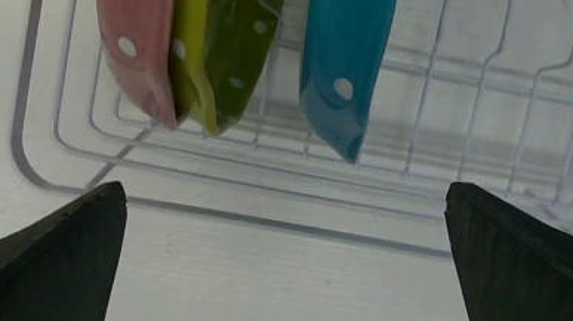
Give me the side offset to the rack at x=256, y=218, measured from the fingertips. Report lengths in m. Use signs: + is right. -0.018
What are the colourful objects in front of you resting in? a white wire rack
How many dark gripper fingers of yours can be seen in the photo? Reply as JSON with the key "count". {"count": 2}
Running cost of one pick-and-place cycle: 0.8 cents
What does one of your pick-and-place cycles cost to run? 0.8 cents
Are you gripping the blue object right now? No, it isn't gripped.
